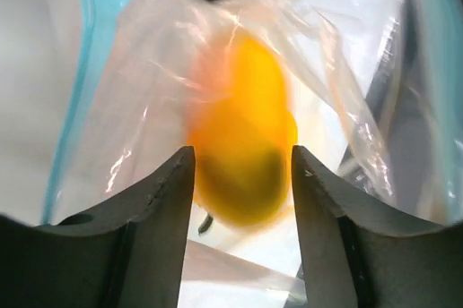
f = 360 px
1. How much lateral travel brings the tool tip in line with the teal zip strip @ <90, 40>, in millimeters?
Maybe 101 mm to the left.
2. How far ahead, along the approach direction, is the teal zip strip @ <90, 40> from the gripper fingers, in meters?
The teal zip strip @ <90, 40> is 0.11 m ahead.
